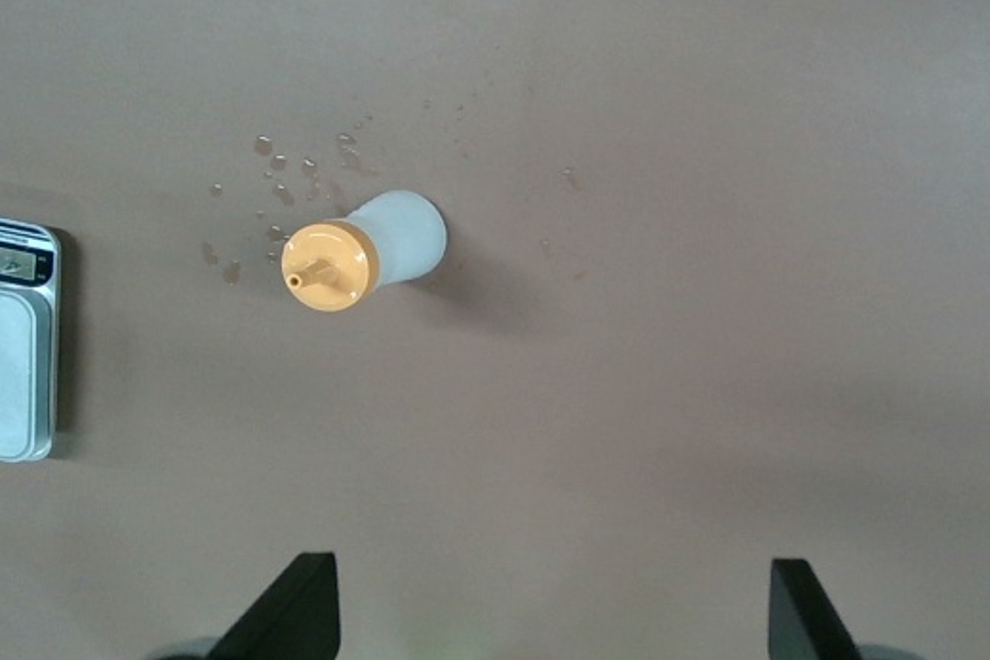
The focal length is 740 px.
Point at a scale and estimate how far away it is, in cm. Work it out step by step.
Position in the image: (25, 246)
Edge pixels: (27, 223), (27, 459)
Span in pixels = 459 − 223 = 236 px
Actual span ≈ 19.5 cm
Distance = focal length × actual span / span in pixels = 740 × 19.5 / 236 = 61.1 cm
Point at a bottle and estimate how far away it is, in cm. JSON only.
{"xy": [395, 240], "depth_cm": 48.7}
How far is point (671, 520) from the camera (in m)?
0.640
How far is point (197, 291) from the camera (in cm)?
60.7
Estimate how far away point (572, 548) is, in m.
0.649
